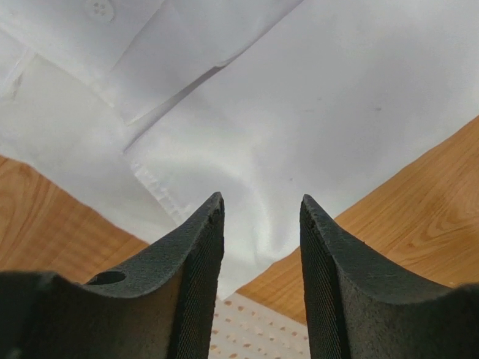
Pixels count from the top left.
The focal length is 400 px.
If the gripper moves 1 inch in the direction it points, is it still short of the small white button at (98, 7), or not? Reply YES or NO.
YES

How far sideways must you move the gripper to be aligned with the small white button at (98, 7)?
left 7.0 centimetres

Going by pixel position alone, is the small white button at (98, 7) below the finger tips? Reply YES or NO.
NO

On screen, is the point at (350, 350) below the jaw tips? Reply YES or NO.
YES

